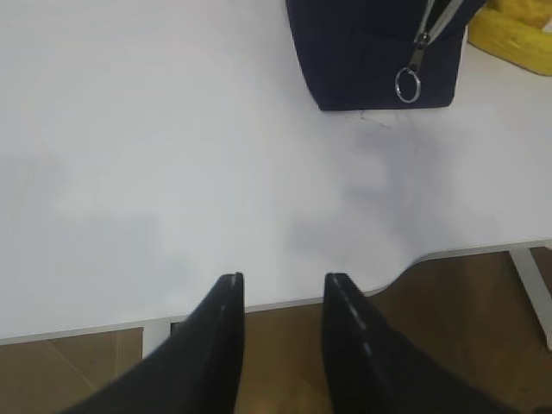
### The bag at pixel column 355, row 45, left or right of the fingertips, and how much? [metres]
0.06 m to the right.

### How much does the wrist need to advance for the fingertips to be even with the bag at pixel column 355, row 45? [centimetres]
28 cm.

